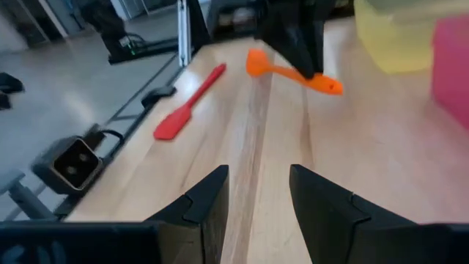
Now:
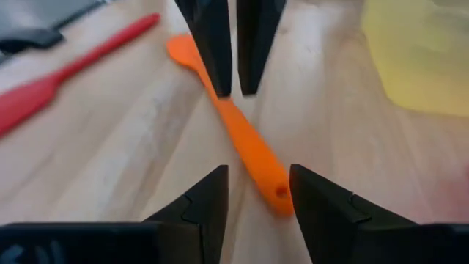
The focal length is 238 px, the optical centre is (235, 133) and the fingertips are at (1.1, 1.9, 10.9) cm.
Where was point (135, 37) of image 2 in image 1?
[216, 78]
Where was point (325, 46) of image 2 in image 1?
[337, 55]
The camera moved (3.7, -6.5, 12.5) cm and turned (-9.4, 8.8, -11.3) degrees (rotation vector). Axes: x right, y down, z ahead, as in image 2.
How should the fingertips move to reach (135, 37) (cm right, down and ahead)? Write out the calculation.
Same point in image 1: (216, 78)
Lens distortion: small
Without the rotation = (216, 78) rotated by (9.4, -8.8, 11.3) degrees = (193, 27)
Disparity in x = 193 − 135 = 58 px
Pixels from centre = 193 − 235 = -42 px
Depth = (focal length × move right − pixels from centre × move ahead) / disparity = (238 × 3.7 − (-42) × 12.5) / 58 = (880.6 − (-525)) / 58 = 1405.6 / 58 = 24.2 cm
Right of the camera = (x − centre x) × depth / focal length = (135 − 235) × 24.2 / 238 = -10.2 cm
Down from the camera = (y − centre y) × depth / focal length = (37 − 133) × 24.2 / 238 = -9.8 cm
From the fingertips = (right, down, depth) − fingertips = (-10.2, -9.8, 24.2) − (1.1, 1.9, 10.9) = (-11.3, -11.7, 13.3) cm
Between the fingers? no
